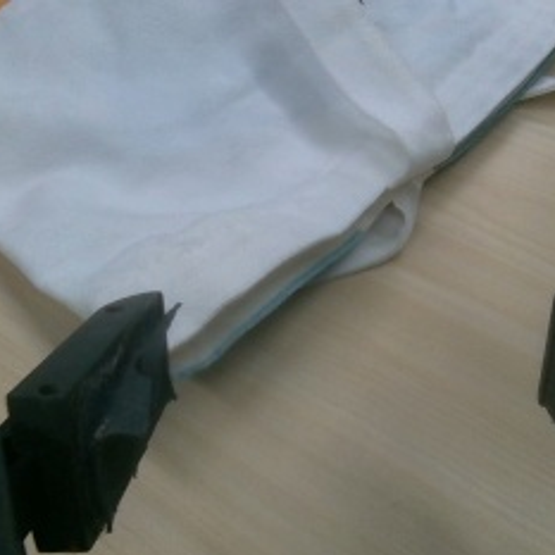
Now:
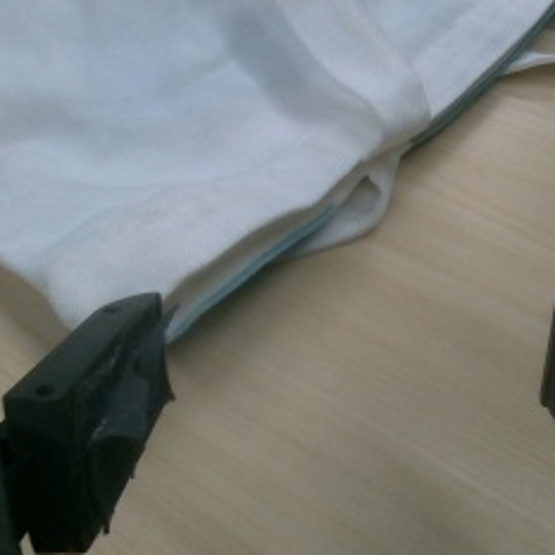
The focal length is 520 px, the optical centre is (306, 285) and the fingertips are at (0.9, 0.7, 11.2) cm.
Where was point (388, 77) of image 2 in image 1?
[412, 107]
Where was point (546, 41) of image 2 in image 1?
out of view
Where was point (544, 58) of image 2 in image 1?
out of view
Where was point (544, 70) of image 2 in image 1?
out of view
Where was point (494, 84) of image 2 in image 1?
[512, 109]
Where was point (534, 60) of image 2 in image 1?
[552, 85]
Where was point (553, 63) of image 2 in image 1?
out of view
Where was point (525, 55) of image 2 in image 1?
[542, 81]
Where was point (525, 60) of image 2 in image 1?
[542, 86]
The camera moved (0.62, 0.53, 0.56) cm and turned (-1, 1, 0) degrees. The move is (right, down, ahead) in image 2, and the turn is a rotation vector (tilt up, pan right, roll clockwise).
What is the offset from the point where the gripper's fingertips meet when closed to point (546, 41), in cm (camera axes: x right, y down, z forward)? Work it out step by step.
In image 1: out of view, so can't triangulate
Depth by eye ≈ 26.3 cm
Right of the camera ≈ 12.3 cm
Down from the camera ≈ -12.5 cm
Offset = (right, down, depth) − fingertips = (12.3, -12.5, 26.3) − (0.9, 0.7, 11.2) = (11.4, -13.2, 15.1) cm
Is that point where the fingertips would close? no
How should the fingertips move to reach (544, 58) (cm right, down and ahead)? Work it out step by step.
In image 1: out of view, so can't triangulate
Depth by eye ≈ 25.0 cm
Right of the camera ≈ 11.6 cm
Down from the camera ≈ -11.0 cm
Offset = (right, down, depth) − fingertips = (11.6, -11.0, 25.0) − (0.9, 0.7, 11.2) = (10.7, -11.7, 13.8) cm
Is that point where the fingertips would close? no
